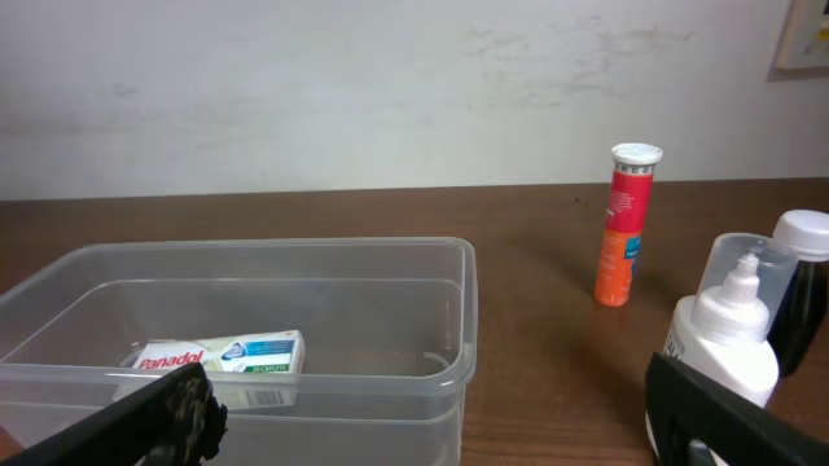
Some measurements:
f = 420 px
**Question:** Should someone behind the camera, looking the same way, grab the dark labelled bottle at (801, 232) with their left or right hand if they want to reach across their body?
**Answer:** Left.

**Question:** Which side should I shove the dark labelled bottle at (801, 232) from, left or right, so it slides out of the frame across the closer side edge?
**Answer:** Left.

